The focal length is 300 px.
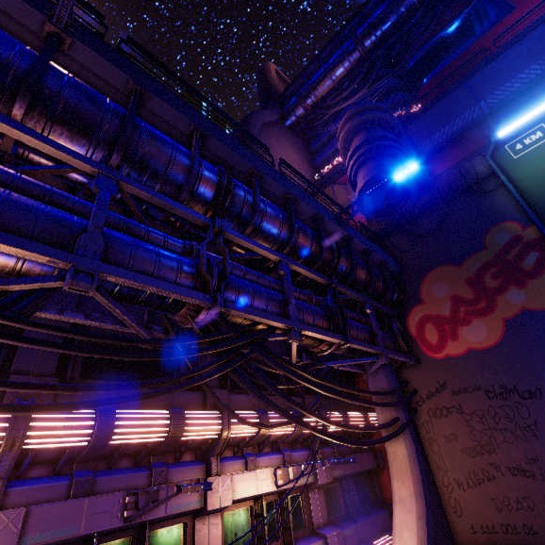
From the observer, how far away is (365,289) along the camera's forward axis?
1253 cm

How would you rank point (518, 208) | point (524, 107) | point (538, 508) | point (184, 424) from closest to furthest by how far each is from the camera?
1. point (184, 424)
2. point (538, 508)
3. point (518, 208)
4. point (524, 107)

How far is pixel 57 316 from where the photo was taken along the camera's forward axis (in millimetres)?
5948

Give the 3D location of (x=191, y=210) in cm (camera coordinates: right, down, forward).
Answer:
(-189, -146, 714)

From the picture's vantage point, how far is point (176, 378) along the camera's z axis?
5.75 metres

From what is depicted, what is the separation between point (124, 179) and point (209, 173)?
2.07m

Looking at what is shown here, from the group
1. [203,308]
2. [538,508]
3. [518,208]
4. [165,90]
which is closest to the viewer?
[203,308]

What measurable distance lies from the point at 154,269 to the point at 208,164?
10.8 feet

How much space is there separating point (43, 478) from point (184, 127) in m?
8.64

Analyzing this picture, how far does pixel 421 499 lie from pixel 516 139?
14.6m

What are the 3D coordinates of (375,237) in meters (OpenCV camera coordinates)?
(5.24, -1.80, 15.18)

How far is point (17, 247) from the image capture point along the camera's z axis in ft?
13.9

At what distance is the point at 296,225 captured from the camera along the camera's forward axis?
31.7ft

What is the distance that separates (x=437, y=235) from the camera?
14.5 m

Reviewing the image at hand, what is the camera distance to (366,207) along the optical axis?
13716 millimetres

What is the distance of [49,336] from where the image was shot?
7994 mm

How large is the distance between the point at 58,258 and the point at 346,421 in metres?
13.0

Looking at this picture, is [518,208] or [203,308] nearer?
[203,308]

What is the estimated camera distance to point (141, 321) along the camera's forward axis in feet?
31.2

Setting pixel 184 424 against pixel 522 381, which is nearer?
pixel 184 424

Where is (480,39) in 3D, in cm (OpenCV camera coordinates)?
(1947, -2184, 2790)

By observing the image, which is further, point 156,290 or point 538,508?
point 538,508

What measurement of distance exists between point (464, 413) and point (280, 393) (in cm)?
848
